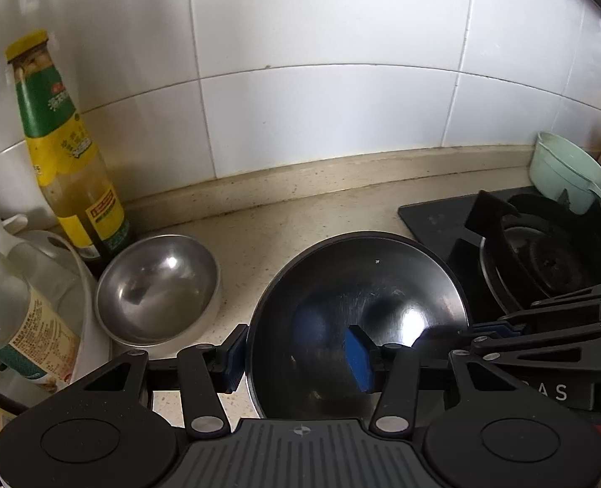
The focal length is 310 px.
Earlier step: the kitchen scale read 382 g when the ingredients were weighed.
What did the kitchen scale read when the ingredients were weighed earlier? The kitchen scale read 382 g.
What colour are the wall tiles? The wall tiles are white.
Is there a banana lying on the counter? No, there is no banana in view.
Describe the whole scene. A black gripper reaches over a kitchen counter towards a large dark bowl, with a smaller shiny metal bowl and some bottles to the left. A black gas stove is on the right with a pale green container behind it, and white tiles cover the wall.
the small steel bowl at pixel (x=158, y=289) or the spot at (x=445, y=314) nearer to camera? spot at (x=445, y=314)
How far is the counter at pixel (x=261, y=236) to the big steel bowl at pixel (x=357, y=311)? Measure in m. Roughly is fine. 0.21
